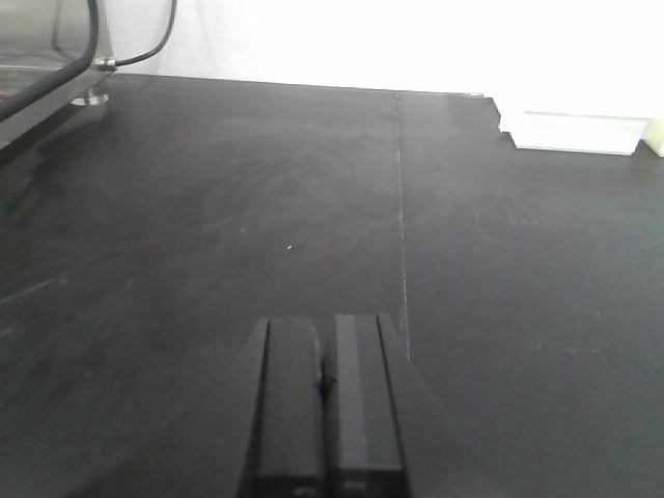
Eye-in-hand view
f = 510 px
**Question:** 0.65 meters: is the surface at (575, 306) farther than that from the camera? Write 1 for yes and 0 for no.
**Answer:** 0

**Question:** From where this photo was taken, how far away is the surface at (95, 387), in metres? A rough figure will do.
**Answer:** 0.29 meters.

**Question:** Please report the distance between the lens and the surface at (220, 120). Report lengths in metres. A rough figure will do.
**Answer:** 0.65 meters.

